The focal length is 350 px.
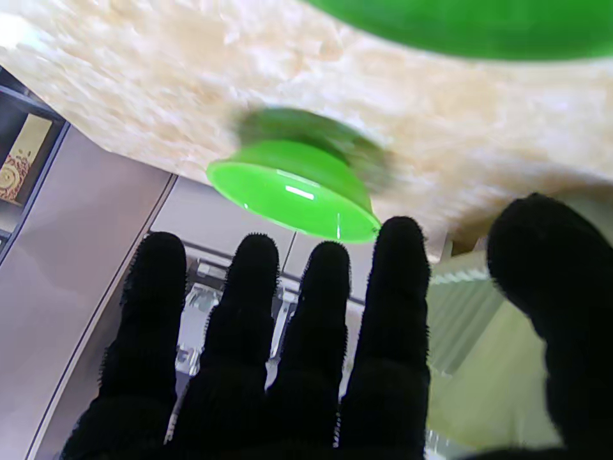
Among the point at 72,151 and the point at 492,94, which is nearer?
the point at 492,94

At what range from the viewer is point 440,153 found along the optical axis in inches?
10.74

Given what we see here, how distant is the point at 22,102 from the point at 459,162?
73.4cm

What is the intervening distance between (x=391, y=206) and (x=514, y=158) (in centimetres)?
17.5

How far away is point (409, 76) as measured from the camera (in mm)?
206

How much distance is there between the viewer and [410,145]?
274mm

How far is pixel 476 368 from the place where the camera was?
238mm

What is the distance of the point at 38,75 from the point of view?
1.251 ft

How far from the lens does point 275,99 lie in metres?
0.28

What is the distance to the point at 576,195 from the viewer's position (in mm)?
264

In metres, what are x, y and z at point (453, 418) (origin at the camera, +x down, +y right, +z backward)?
(0.118, 0.091, -0.222)

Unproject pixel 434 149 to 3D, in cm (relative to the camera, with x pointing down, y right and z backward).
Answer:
(-6.1, 9.6, -27.0)

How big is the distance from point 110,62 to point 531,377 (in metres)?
0.41

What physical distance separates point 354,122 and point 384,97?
0.04m

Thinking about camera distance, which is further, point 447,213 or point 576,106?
point 447,213

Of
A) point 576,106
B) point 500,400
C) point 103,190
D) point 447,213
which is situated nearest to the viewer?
point 576,106

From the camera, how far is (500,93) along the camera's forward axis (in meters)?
0.20

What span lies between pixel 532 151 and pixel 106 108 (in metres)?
0.44

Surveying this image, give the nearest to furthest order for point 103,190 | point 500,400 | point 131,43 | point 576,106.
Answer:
point 576,106
point 500,400
point 131,43
point 103,190

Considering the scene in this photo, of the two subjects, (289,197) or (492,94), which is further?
(289,197)

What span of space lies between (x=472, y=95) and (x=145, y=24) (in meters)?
0.22

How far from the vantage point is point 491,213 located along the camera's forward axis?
340 millimetres

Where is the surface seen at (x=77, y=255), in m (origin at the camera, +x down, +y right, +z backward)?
(0.042, -0.369, -0.542)
